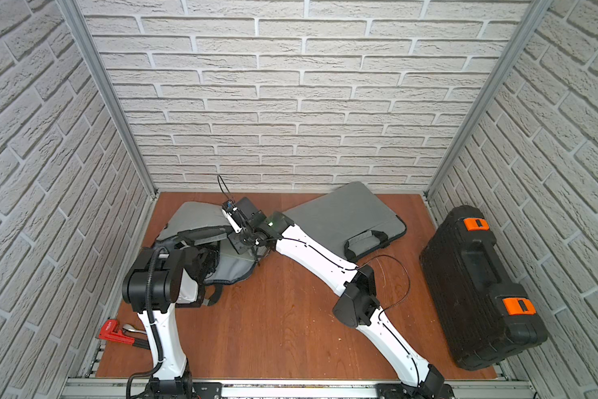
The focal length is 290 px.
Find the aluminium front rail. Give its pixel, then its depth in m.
(82, 397), 0.768 m
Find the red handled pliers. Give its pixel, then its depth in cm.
(110, 330), 85.1 cm
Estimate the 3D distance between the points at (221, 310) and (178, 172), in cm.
60.8
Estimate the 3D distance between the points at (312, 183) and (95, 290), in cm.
87.2
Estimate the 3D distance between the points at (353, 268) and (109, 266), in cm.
79.9
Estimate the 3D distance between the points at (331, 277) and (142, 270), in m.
0.383
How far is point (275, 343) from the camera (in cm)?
84.5
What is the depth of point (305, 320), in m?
0.890
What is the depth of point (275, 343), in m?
0.846
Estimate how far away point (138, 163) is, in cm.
112.4
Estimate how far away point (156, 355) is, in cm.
61.4
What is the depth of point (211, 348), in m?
0.842
